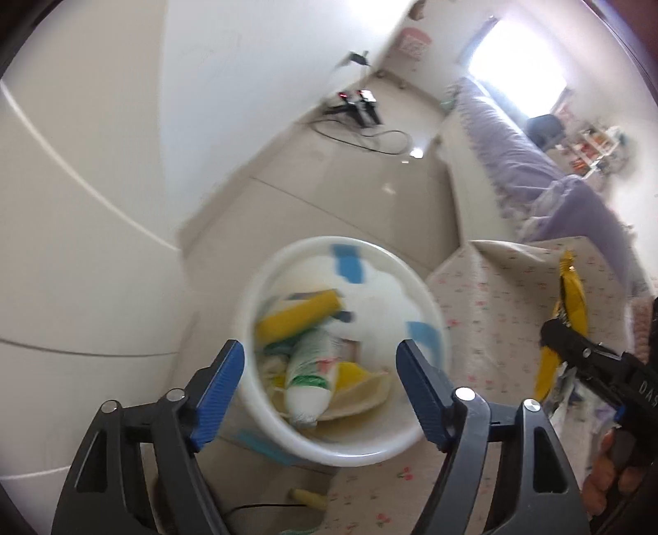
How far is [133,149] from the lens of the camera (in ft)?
0.351

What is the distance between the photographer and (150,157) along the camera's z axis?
0.129m

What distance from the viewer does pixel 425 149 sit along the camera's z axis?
46.71 inches

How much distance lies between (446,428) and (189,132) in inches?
16.06

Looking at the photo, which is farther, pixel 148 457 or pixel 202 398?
pixel 148 457

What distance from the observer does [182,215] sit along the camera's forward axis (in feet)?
1.278

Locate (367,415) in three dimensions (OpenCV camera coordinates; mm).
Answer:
(44, 131, 211)

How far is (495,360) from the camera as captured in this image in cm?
20.2

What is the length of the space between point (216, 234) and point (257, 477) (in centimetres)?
49.5

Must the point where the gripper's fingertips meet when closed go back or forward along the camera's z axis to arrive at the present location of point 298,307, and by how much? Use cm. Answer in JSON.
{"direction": "forward", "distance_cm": 10.2}

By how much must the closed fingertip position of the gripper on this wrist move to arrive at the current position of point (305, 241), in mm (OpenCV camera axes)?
(-13, -63, 70)

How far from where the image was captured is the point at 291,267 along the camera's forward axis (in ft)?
0.645

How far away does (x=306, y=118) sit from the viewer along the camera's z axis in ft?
2.589

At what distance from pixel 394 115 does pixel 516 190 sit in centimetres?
123.1

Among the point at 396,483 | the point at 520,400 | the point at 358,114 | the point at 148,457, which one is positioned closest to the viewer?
the point at 396,483

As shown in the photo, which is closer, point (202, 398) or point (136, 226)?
point (202, 398)

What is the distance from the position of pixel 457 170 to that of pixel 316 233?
79.1 centimetres

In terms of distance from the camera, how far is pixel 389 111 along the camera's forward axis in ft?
4.358

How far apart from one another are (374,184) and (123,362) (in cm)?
84.2

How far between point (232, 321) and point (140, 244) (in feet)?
0.991

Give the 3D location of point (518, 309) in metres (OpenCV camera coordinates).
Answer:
(0.262, 0.043, 0.260)

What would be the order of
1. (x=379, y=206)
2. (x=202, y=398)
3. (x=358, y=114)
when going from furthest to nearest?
(x=358, y=114), (x=379, y=206), (x=202, y=398)

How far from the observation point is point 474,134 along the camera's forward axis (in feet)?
2.513

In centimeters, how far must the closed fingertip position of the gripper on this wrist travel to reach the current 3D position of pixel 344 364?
10.1

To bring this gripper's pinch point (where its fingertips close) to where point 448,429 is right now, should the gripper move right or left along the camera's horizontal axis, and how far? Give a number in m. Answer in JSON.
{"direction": "right", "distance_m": 0.039}

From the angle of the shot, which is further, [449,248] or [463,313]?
[449,248]

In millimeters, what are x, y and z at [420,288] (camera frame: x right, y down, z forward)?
(93, 11, 224)
